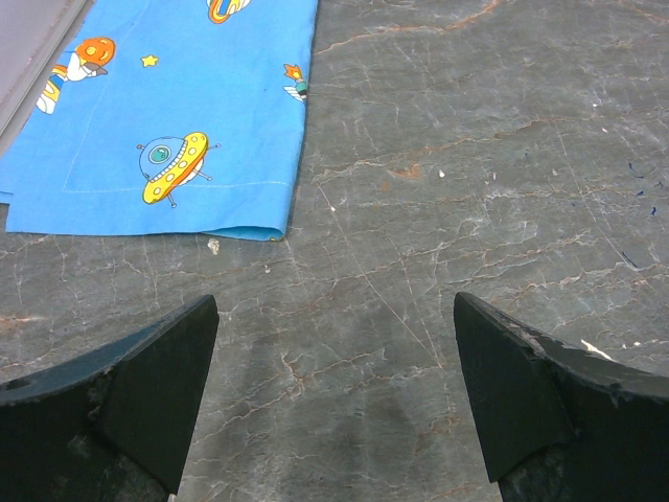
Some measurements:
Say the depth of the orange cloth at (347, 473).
This photo doesn't show any orange cloth.
Give me the range from the camera to the blue space-print cloth at (179, 105).
about 27 centimeters
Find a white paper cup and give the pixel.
This image doesn't seem to have a white paper cup in it.
